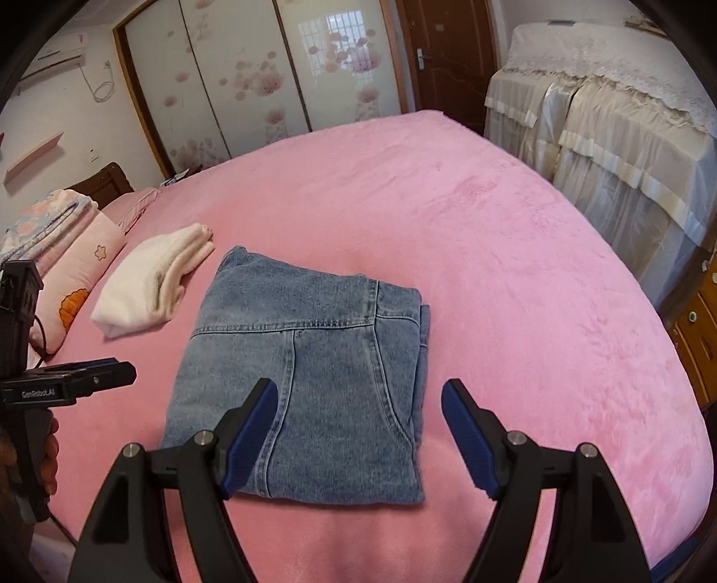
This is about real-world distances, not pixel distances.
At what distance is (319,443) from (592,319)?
0.351 metres

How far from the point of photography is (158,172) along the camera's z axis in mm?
1739

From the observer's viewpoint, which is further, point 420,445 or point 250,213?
point 250,213

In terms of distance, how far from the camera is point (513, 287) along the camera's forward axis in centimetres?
31.6

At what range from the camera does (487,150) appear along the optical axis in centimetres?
64.6

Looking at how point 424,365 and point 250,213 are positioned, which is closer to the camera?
point 424,365

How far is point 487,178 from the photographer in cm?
52.1

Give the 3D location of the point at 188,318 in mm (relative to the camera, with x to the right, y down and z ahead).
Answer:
(-293, 17, 408)

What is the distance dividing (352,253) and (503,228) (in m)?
0.255

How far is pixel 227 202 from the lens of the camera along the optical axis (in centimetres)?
75.2

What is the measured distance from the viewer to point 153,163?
1642 millimetres

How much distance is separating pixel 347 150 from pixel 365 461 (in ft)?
3.044

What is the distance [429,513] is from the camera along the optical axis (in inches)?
7.17

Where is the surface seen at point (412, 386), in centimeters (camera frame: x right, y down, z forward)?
(4.8, 7.2, 24.6)

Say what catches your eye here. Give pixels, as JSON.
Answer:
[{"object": "covered sofa", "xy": [628, 135]}]

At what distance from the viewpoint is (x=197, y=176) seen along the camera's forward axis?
1.249 meters

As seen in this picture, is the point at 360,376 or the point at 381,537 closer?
the point at 381,537

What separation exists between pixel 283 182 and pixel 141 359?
0.619 metres
